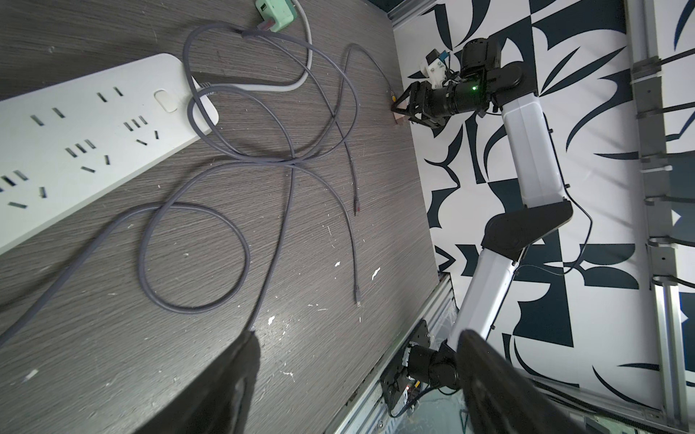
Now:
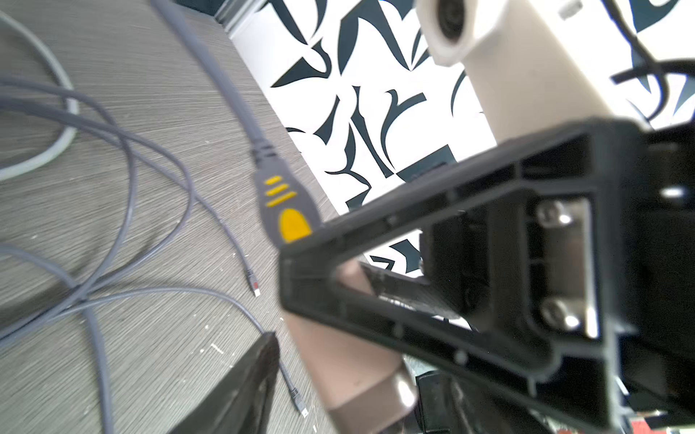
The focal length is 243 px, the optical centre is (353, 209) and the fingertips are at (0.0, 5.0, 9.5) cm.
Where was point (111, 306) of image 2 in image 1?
[299, 175]
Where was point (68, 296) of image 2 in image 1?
[292, 160]
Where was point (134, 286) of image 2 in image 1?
[309, 171]
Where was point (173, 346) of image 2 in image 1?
[312, 213]
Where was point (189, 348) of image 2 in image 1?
[318, 220]
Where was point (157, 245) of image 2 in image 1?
[321, 155]
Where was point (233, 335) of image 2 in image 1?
[338, 229]
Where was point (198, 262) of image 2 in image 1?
[335, 176]
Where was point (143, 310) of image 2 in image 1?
[307, 186]
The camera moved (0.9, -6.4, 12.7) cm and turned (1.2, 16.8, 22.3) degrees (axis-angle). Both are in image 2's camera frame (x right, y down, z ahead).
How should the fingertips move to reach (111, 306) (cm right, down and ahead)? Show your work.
Same point in image 1: (299, 175)
Lens distortion: small
With the camera's turn undone = (299, 175) rotated by (-1.2, -16.8, -22.3) degrees = (209, 217)
Parallax in x = 209 - 111 = 98 px
Pixels from centre = 209 - 353 = -144 px
Depth = (focal length * move right - pixels from centre * move ahead) / parallax = (243 * 0.9 - (-144) * 12.7) / 98 = (218.7 - (-1828.8)) / 98 = 2047.5 / 98 = 20.9 cm
Right of the camera ~ -21.0 cm
Down from the camera ~ 7.9 cm
From the fingertips = (right, down, depth) - fingertips = (-21.0, 7.9, 20.9) - (0.0, 5.0, 9.5) = (-21.0, 2.9, 11.4) cm
Would the fingertips close on that exact spot? no
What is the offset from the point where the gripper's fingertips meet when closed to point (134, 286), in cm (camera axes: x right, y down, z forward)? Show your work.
Same point in image 1: (309, 171)
Lens distortion: small
With the camera's turn undone = (309, 171) rotated by (-1.2, -16.8, -22.3) degrees = (219, 209)
Parallax in x = 219 - 134 = 85 px
Pixels from centre = 219 - 353 = -134 px
Depth = (focal length * move right - pixels from centre * move ahead) / parallax = (243 * 0.9 - (-134) * 12.7) / 85 = (218.7 - (-1701.8)) / 85 = 1920.5 / 85 = 22.6 cm
Right of the camera ~ -20.5 cm
Down from the camera ~ 6.7 cm
From the fingertips = (right, down, depth) - fingertips = (-20.5, 6.7, 22.6) - (0.0, 5.0, 9.5) = (-20.5, 1.7, 13.1) cm
Would the fingertips close on that exact spot? no
